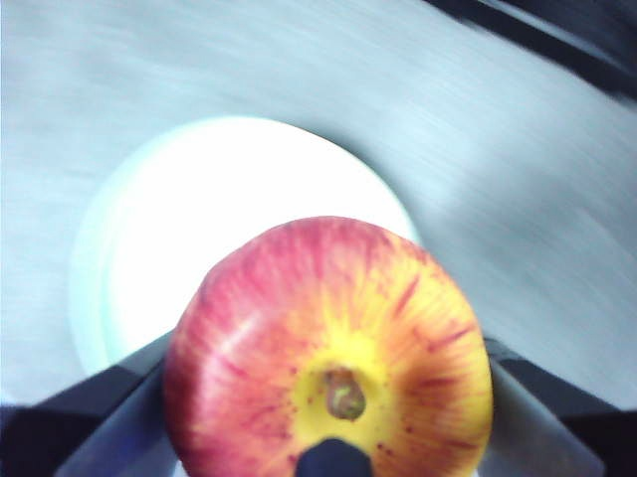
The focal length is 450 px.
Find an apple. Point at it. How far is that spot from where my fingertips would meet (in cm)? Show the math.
Where the fingertips would meet: at (326, 323), depth ≈ 13.4 cm
Apple: at (328, 330), depth ≈ 9.4 cm
Forward = object depth - fingertip depth = 9.4 - 13.4 = -4.0 cm
Right of the fingertips ≈ 0.1 cm
Down from the fingertips ≈ -0.6 cm
Distance = √(forward² + right² + down²) = √((-4.0)² + 0.1² + (-0.6)²) = 4.0 cm
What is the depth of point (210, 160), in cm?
27.5
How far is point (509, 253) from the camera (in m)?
0.262
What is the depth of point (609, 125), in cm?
26.2
